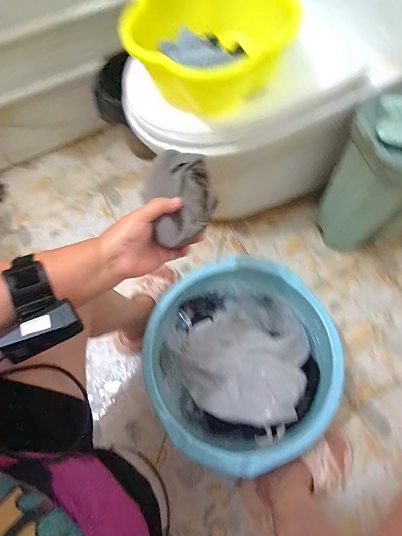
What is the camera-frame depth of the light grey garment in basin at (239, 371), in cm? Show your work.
Opposite edges: (168, 345), (309, 345)
True span parallel to the image plane ≈ 30.5 cm
Apparent span = 309 - 168 = 141 px
Focal length ≈ 300 px
Depth = focal length * true span / apparent span = 300 * 30.5 / 141 = 64.9 cm
